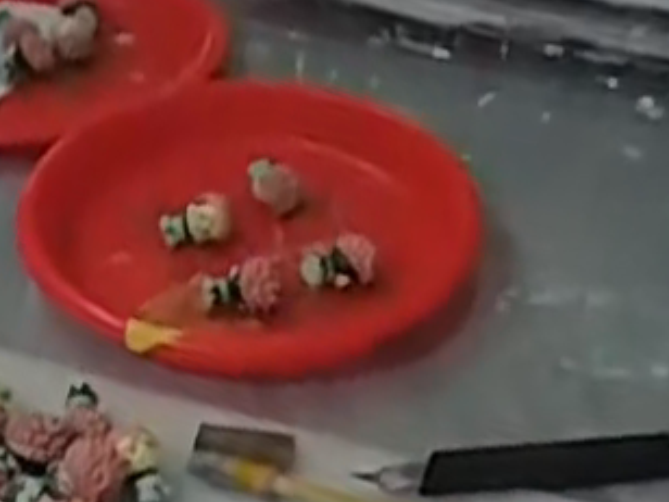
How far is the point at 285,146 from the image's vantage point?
23.62 inches

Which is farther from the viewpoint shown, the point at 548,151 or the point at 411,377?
the point at 548,151

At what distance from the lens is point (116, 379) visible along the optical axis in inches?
19.24

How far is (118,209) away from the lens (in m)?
0.55

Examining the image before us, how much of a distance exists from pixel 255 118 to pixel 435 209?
91mm

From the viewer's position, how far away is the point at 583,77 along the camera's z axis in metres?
0.67

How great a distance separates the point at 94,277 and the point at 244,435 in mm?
112

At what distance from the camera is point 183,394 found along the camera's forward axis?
484 millimetres

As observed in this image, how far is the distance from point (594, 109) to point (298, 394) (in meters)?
0.26

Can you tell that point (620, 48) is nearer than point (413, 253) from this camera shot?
No

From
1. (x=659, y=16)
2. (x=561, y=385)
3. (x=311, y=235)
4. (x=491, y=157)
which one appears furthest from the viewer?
(x=491, y=157)

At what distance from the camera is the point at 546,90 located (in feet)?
2.21

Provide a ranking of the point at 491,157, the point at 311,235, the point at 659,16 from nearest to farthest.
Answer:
the point at 311,235 < the point at 659,16 < the point at 491,157

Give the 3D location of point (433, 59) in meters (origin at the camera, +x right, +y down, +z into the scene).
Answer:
(0.049, -0.096, 0.687)

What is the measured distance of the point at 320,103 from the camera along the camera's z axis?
1.969 ft

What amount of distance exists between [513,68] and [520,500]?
11.27 inches

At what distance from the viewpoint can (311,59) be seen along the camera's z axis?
704 mm

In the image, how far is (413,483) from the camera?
17.61 inches

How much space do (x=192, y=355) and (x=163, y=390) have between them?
0.02 m

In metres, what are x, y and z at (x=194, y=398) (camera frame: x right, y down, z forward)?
(-0.050, 0.052, 0.482)

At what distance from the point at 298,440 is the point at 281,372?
4.1 centimetres

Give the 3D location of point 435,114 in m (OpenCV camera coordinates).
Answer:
(0.052, -0.071, 0.706)

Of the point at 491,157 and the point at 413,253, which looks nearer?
the point at 413,253
